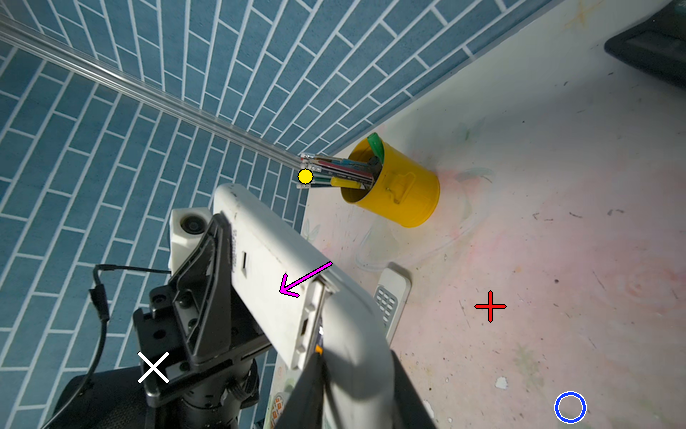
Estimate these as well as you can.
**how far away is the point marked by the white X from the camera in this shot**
0.153 meters

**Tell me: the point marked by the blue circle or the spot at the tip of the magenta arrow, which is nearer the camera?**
the spot at the tip of the magenta arrow

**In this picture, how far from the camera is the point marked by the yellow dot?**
0.335 meters

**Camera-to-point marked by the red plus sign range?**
0.266 meters

